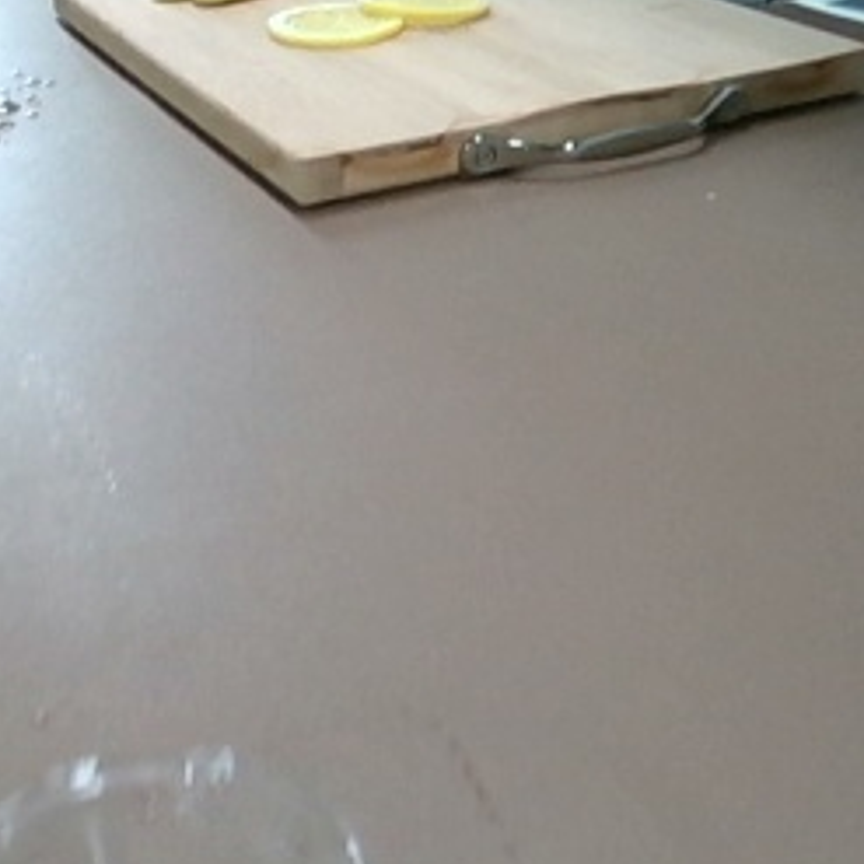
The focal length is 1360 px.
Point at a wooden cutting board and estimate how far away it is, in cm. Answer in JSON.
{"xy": [589, 47], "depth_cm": 53.5}
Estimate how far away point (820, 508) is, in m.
0.295
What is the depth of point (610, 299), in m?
0.388
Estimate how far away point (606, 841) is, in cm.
22.1
